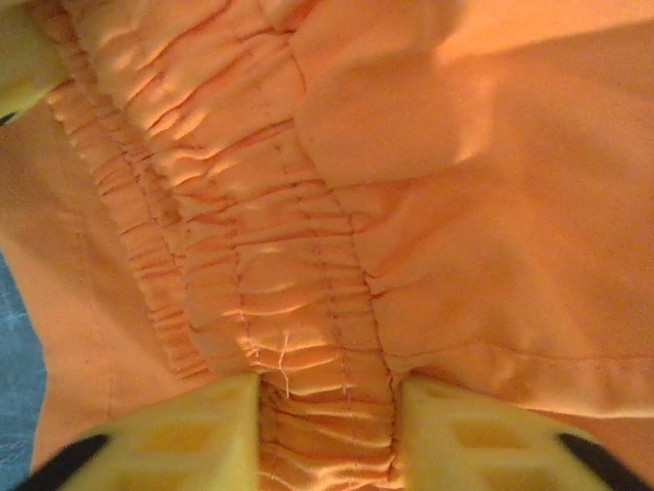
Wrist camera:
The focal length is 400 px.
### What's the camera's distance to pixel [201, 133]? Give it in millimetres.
~87 mm

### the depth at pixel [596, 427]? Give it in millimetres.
~88 mm

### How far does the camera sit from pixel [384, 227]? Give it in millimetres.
~84 mm

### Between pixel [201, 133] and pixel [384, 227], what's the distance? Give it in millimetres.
~45 mm

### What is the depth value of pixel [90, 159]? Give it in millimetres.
~102 mm

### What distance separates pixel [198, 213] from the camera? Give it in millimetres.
~91 mm

